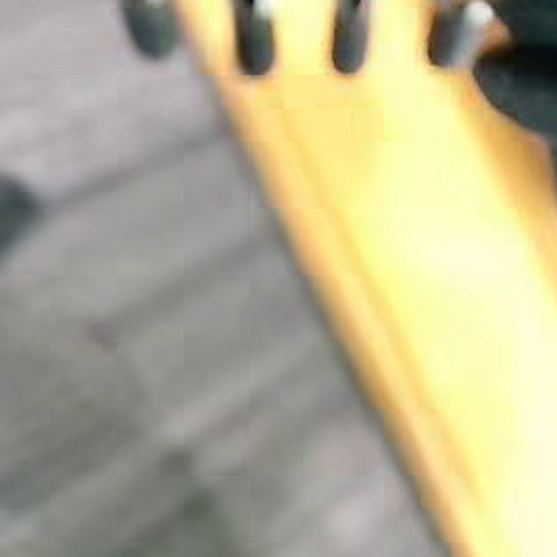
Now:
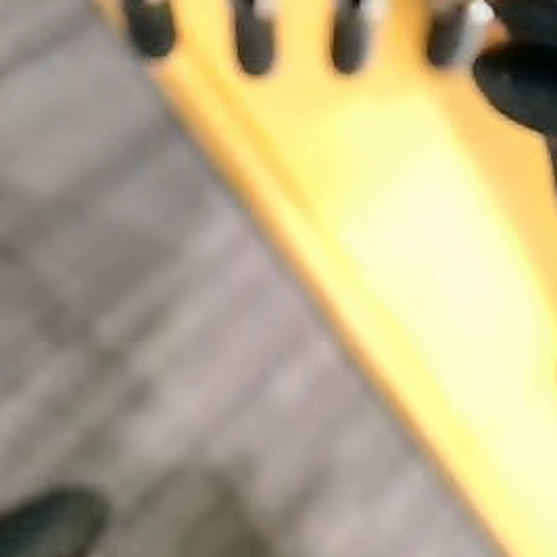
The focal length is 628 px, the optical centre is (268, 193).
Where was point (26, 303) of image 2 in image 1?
[110, 390]
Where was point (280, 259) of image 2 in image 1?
[352, 391]
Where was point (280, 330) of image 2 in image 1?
[343, 465]
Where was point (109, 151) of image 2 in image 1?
[208, 260]
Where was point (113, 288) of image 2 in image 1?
[190, 391]
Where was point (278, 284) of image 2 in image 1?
[347, 416]
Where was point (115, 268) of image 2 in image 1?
[196, 371]
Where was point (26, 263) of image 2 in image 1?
[118, 352]
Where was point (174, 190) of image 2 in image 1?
[260, 306]
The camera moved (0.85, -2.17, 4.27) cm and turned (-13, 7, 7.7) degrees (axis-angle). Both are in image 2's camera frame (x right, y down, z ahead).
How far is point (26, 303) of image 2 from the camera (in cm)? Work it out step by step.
In image 1: (110, 390)
Lens distortion: small
Without the rotation = (110, 390) rotated by (13, -7, -7.7) degrees = (54, 270)
Disparity in y = 270 - 303 = -33 px
Pixels from centre = 270 - 193 = 77 px
Depth = (focal length * move down - pixels from centre * move ahead) / disparity = (628 * (-2.17) - 77 * 4.27) / (-33) = (-1362.76 - 328.79) / (-33) = -1691.55 / (-33) = 51.3 cm
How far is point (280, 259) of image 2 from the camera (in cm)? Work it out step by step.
In image 1: (352, 391)
Lens distortion: small
Without the rotation = (352, 391) rotated by (13, -7, -7.7) degrees = (288, 234)
Disparity in y = 234 - 259 = -25 px
Pixels from centre = 234 - 193 = 41 px
Depth = (focal length * move down - pixels from centre * move ahead) / disparity = (628 * (-2.17) - 41 * 4.27) / (-25) = (-1362.76 - 175.07) / (-25) = -1537.83 / (-25) = 61.5 cm
